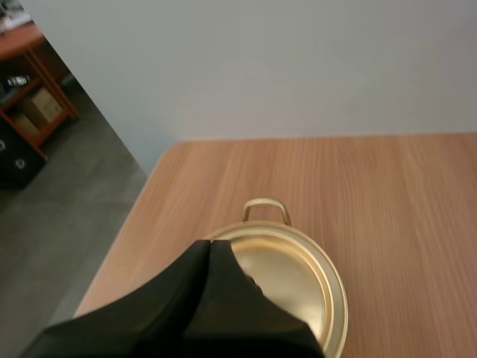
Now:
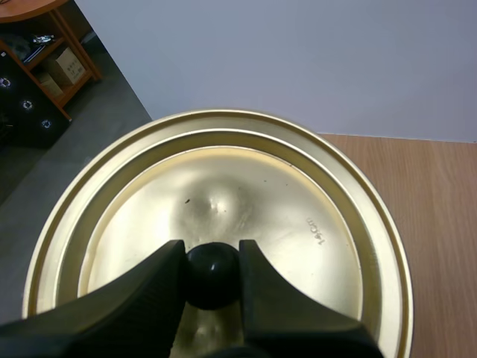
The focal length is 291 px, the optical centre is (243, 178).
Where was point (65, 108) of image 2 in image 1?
[40, 147]
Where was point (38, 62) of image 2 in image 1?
[12, 102]
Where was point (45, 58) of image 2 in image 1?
[20, 99]
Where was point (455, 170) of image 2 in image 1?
[425, 159]
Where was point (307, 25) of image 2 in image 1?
[262, 23]
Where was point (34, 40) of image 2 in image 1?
[10, 83]
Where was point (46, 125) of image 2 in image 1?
[20, 165]
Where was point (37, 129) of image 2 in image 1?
[10, 169]
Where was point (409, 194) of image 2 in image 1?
[383, 185]
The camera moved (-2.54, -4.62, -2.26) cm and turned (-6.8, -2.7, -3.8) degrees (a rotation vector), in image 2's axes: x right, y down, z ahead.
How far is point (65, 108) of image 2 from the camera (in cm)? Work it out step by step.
Match in image 1: (40, 147)
Lens distortion: small
With the camera's turn undone = (40, 147) rotated by (6.8, 2.7, 3.8) degrees = (59, 100)
Shift in y = 100 - 108 = -8 px, too small to triangulate
Depth by eye ≈ 217.4 cm
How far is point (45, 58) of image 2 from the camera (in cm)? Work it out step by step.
Match in image 1: (20, 99)
Lens distortion: small
With the camera's turn undone = (20, 99) rotated by (6.8, 2.7, 3.8) degrees = (39, 49)
Shift in y = 49 - 58 = -9 px, too small to triangulate
Depth by eye ≈ 191.2 cm
